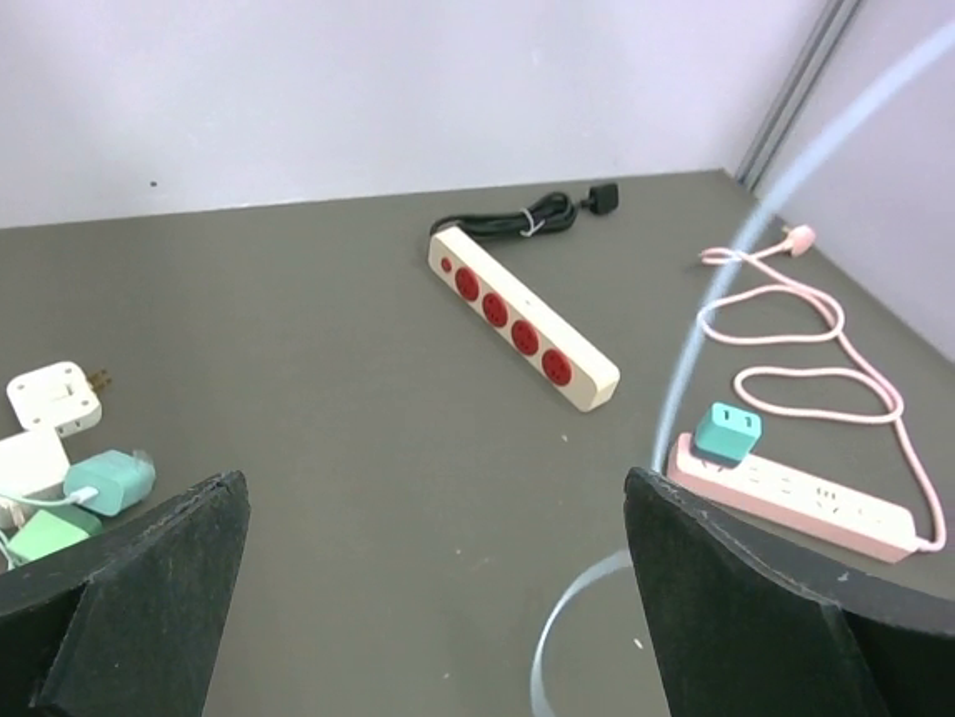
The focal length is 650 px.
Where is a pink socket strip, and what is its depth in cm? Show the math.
Location: (864, 524)
Edge pixels: (671, 456), (919, 543)
Span in pixels = √((919 - 671)² + (543 - 456)²) = 263 px
Real span ≈ 20.9 cm
Depth = focal length × real span / span in pixels = 650 × 20.9 / 263 = 51.7 cm
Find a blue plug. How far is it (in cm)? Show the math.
Location: (727, 434)
Edge pixels: (697, 425), (755, 445)
Span in pixels = √((755 - 697)² + (445 - 425)²) = 61 px
Real span ≈ 4.7 cm
Depth = focal length × real span / span in pixels = 650 × 4.7 / 61 = 50.1 cm
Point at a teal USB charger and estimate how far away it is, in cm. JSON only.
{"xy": [124, 479], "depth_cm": 44.8}
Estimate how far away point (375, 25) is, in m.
0.651
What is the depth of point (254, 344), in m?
0.600
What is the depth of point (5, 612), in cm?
7.1
